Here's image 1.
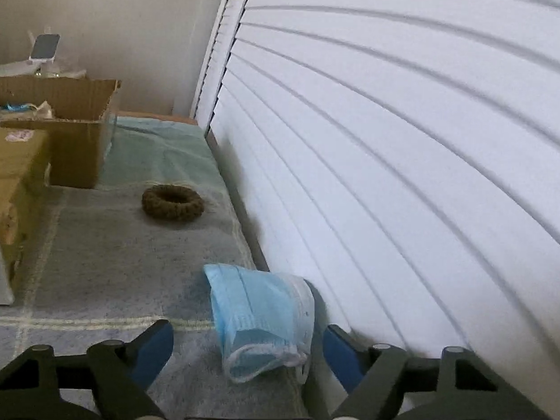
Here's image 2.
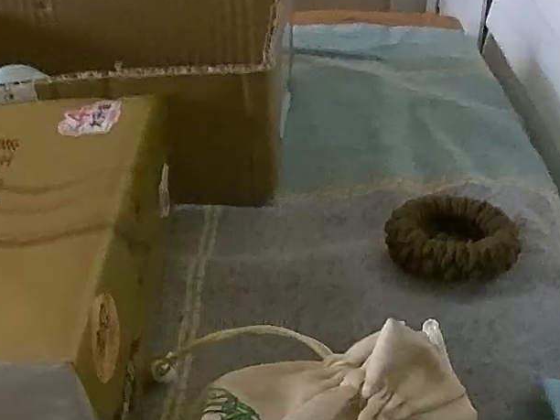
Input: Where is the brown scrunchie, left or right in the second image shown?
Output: right
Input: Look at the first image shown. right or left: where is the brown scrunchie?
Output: left
